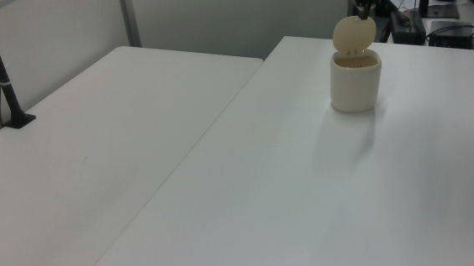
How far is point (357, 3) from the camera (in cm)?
121.2
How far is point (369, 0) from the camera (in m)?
1.232
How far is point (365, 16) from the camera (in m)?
1.257
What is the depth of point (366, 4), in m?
1.225
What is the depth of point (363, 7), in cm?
122.8
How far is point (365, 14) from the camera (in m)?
1.255
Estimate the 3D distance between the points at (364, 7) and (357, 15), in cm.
2.9
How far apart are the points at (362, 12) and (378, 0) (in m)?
0.045
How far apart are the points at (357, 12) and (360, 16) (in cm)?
1.3
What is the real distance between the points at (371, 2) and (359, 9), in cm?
3.3
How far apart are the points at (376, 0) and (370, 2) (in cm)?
1.8
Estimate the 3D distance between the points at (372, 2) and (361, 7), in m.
0.028
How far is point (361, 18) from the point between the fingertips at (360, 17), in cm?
1.5
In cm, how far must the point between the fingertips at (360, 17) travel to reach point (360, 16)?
1.6
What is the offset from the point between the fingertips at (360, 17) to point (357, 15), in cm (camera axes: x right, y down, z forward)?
-1.1, 0.1, -1.5
